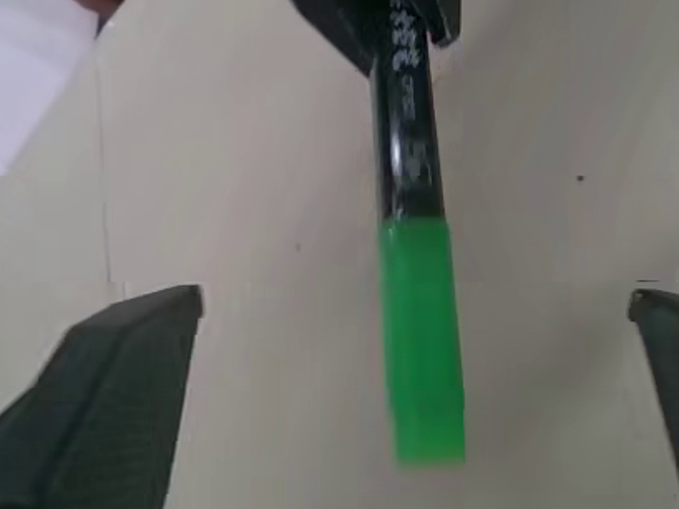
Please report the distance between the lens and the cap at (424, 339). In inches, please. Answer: 3.8 inches.
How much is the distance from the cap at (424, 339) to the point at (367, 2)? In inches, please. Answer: 2.6 inches.
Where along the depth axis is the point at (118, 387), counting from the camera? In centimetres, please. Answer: 7.0 centimetres.
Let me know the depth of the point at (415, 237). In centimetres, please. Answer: 10.4 centimetres.
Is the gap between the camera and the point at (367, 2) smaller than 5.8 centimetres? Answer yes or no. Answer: No.
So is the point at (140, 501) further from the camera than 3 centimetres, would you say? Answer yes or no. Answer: Yes.
